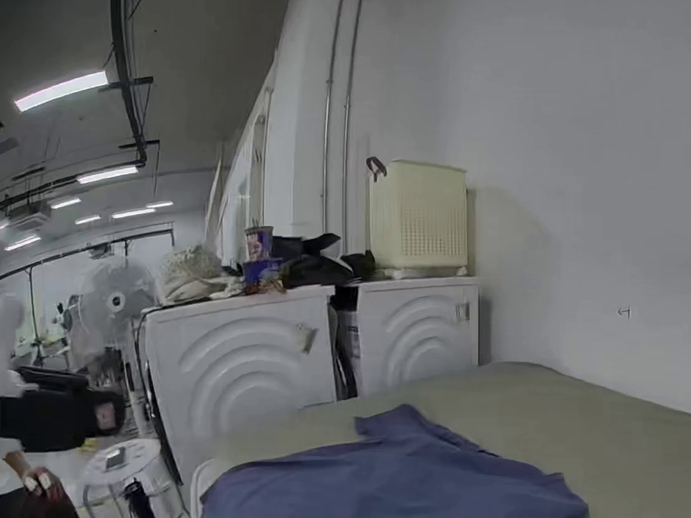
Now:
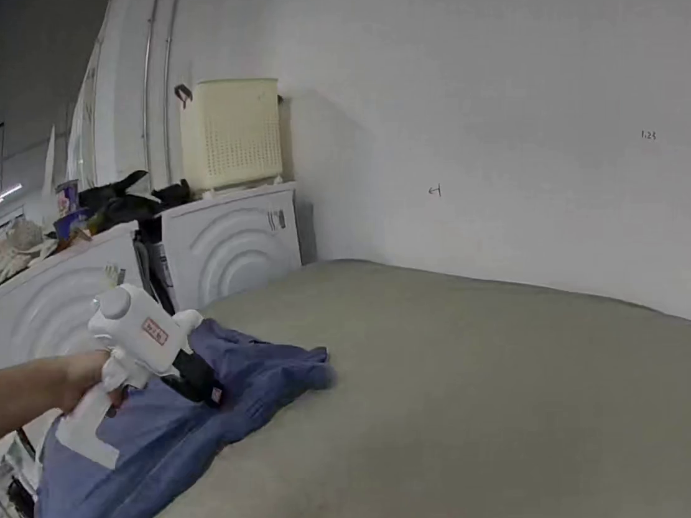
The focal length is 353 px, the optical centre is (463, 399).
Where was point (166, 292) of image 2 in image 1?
[350, 361]
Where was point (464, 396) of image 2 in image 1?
out of view
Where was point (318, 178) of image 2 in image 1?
[500, 276]
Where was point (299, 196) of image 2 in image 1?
[482, 292]
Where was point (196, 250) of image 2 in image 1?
[388, 328]
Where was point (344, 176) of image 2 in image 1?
[530, 280]
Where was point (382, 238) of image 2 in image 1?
[564, 349]
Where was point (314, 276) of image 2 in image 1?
[501, 378]
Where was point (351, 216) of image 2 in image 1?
[532, 321]
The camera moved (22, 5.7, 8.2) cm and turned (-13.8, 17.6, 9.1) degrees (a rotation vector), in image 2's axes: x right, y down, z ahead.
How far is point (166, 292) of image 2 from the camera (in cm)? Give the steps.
Same point in image 1: (350, 361)
Lens distortion: too large to triangulate
Depth ≈ 86.1 cm
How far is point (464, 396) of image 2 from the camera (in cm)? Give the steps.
Same point in image 1: out of view, so can't triangulate
Depth ≈ 46.9 cm
